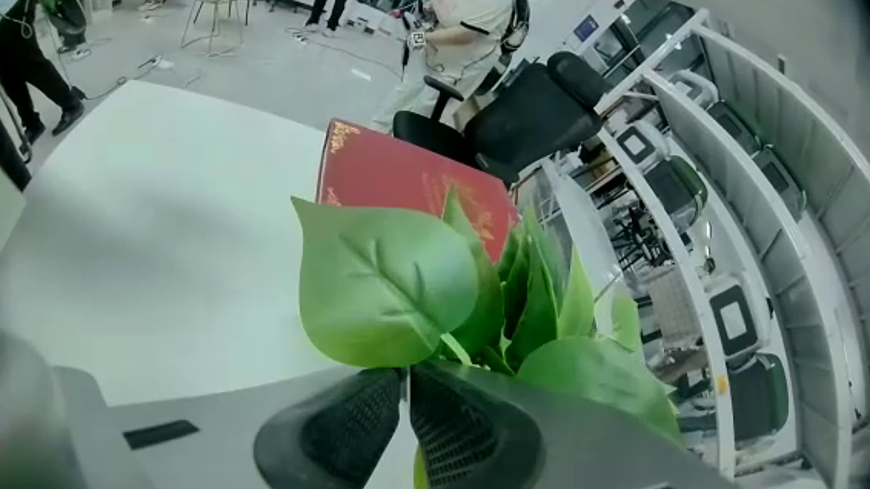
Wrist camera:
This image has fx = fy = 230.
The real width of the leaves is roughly 0.063 m.
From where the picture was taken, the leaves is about 0.074 m away.
